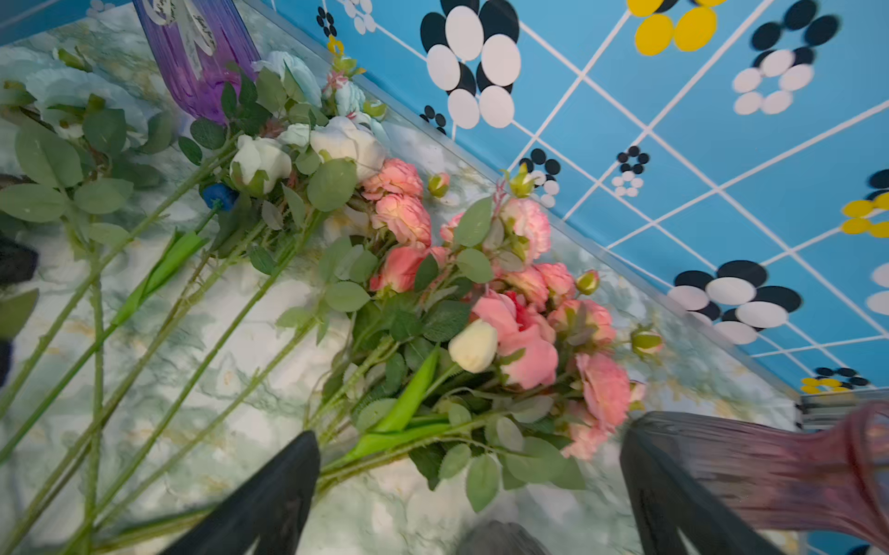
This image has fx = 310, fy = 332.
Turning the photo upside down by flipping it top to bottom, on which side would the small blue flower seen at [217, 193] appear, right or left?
left
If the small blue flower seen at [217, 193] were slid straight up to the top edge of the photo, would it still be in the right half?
no
